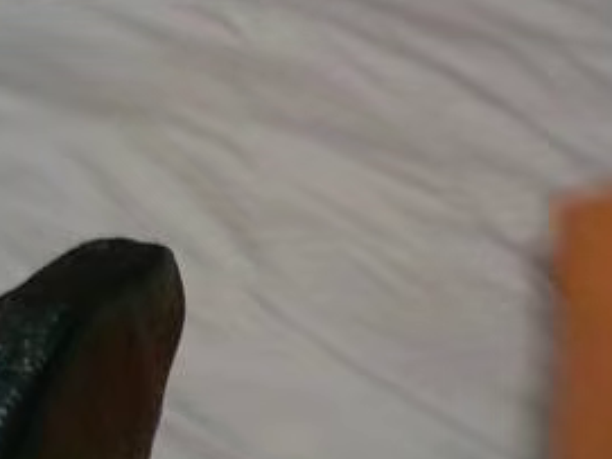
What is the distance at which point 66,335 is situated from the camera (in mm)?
77

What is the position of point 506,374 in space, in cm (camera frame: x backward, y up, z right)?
(-50.9, -8.1, 11.3)

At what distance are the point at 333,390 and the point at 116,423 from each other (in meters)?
0.437

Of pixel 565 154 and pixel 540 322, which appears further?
pixel 565 154

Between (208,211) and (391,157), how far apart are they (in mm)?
143

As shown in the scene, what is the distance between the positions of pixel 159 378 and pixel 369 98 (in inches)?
26.71

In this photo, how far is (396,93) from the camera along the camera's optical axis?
0.765 metres

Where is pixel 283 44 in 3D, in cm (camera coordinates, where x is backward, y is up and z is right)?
(-84.5, 17.0, -2.0)

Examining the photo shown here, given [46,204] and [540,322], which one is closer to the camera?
[540,322]

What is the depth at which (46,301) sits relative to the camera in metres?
0.083

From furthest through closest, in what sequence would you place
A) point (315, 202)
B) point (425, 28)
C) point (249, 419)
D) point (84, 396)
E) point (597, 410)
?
point (425, 28)
point (315, 202)
point (249, 419)
point (597, 410)
point (84, 396)

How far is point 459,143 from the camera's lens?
2.291ft

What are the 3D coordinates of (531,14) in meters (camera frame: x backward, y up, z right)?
(-0.856, 0.206, 0.216)

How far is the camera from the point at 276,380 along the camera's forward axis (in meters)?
0.527

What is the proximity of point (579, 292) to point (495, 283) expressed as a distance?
0.433 feet

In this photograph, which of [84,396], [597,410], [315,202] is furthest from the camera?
[315,202]

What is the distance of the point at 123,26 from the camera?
0.900 metres

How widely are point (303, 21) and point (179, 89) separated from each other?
0.149 meters

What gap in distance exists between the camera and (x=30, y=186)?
0.707 m

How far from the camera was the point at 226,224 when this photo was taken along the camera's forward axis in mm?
645

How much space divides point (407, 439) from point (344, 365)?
2.64 inches

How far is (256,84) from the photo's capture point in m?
0.798
